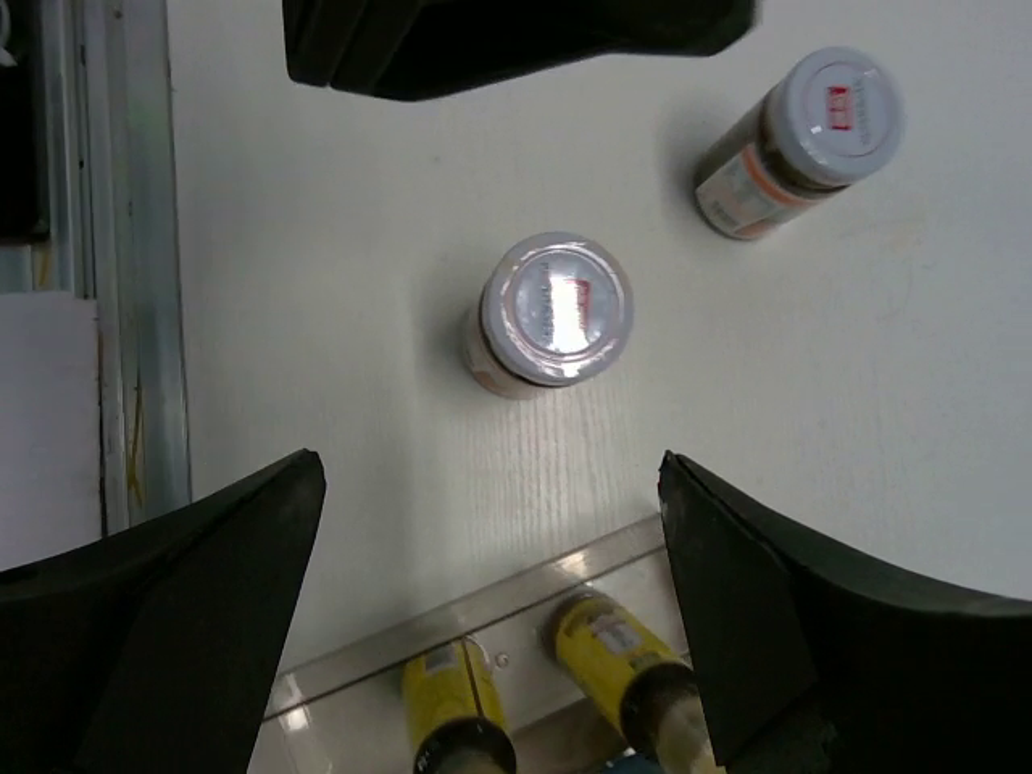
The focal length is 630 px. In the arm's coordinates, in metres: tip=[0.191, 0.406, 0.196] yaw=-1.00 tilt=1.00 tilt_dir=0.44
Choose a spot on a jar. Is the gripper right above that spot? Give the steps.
Jar: pixel (826, 128)
Going straight down, the gripper lands at: (433, 463)
Gap right in the image ≈ 0.165 m
Gap up in the image ≈ 0.151 m
Image right, in the arm's axes = (cos(yaw), sin(yaw)) = (cos(-1.00), sin(-1.00)) = (0.540, -0.841)
Image up, in the arm's axes = (-sin(yaw), cos(yaw)) = (0.841, 0.540)
Move = gap right · image right + gap up · image up = 0.165 · (0.540, -0.841) + 0.151 · (0.841, 0.540) = (0.216, -0.057) m
Goal = tip + move = (0.191, 0.406) + (0.216, -0.057) = (0.407, 0.349) m
Length of the move = √(0.216² + (-0.057)²) = 0.223 m
Lined up (within 0.02 m)? 0.223 ≥ 0.02, so no
